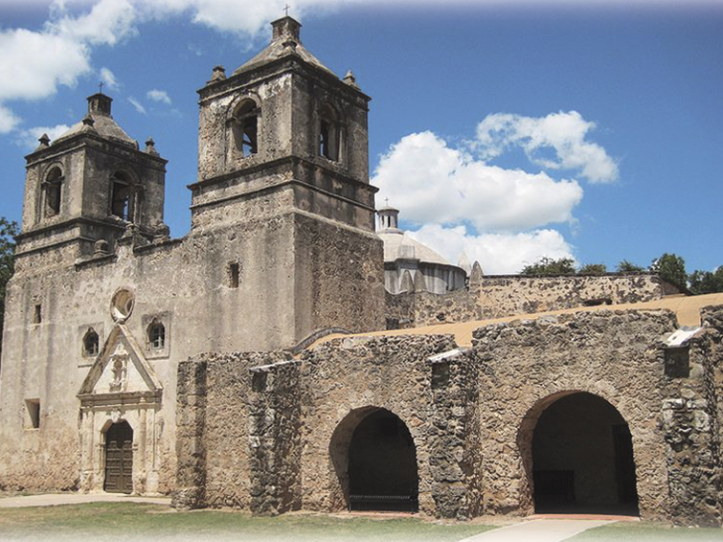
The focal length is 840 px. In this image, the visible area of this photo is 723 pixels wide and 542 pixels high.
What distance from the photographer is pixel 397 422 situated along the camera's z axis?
19.7 metres

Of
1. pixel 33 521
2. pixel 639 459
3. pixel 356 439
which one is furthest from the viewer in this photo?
pixel 356 439

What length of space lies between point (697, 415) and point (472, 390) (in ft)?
12.5

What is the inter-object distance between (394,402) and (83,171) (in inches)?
633

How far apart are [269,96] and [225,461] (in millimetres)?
9642

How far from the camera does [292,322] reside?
65.8 feet

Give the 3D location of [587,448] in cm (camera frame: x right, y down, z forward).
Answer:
(456, 359, 1705)

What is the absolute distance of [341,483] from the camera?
1689cm

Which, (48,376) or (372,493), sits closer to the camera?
(372,493)

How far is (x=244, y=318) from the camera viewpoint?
21.1 m

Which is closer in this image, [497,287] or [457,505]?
[457,505]

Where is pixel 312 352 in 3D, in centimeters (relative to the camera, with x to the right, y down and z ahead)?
(-101, 170, 1747)

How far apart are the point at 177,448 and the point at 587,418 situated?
8834 millimetres

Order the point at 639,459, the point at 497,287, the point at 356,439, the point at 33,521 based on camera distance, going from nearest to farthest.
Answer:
the point at 639,459
the point at 33,521
the point at 356,439
the point at 497,287

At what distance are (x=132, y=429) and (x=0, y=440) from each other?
6723 millimetres

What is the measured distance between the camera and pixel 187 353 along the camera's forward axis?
2242 cm

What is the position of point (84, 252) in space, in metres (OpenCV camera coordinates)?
(-8.90, -0.60, 26.98)

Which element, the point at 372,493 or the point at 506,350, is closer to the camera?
the point at 506,350

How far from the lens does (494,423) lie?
593 inches

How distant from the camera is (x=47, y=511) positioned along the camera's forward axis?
18566 mm

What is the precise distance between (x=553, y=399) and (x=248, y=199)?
1037cm

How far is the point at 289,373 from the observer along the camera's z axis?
17.2 m

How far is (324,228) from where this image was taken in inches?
848
